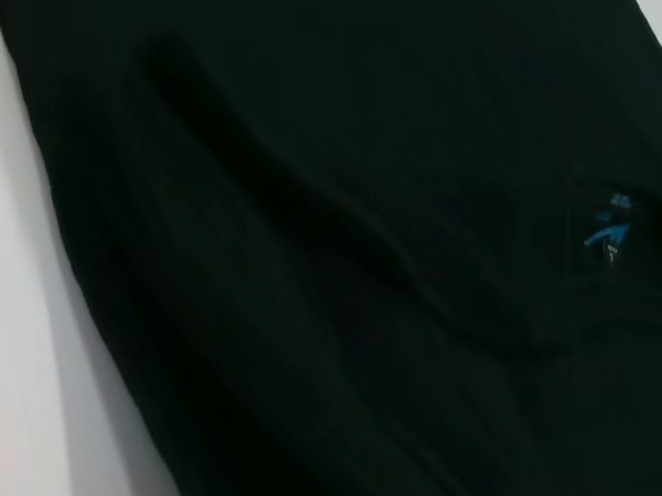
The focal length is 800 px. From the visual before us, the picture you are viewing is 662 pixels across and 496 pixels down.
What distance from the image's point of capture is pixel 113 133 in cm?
23.1

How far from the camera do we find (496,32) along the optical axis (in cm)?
44.4

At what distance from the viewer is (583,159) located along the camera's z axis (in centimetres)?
42.3

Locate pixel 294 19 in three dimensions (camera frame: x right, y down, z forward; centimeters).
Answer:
(-1.5, -9.4, 33.2)

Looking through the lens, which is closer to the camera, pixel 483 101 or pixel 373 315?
pixel 373 315

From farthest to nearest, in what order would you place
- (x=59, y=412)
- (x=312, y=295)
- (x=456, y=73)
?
(x=456, y=73)
(x=312, y=295)
(x=59, y=412)

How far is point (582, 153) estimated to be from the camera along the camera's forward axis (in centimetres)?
42.8

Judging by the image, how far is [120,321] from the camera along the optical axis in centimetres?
20.9

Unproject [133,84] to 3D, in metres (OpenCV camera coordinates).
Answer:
(-0.061, -0.050, 0.250)

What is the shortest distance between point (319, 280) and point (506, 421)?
8.3 cm

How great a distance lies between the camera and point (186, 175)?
0.239m

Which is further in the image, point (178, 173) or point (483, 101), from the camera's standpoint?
point (483, 101)

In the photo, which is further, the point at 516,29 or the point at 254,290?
the point at 516,29

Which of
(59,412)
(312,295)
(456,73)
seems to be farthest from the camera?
(456,73)

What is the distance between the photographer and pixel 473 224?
32.9cm

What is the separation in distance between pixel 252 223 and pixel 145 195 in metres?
0.038

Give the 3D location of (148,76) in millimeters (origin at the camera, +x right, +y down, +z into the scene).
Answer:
(-58, -54, 256)

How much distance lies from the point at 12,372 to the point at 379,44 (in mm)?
235

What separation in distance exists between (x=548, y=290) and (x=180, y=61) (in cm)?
17.6

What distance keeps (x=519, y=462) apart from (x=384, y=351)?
6.0 cm

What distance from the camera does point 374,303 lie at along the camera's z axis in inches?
10.63

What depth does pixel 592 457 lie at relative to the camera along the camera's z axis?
0.294 metres

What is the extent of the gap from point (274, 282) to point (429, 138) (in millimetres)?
140
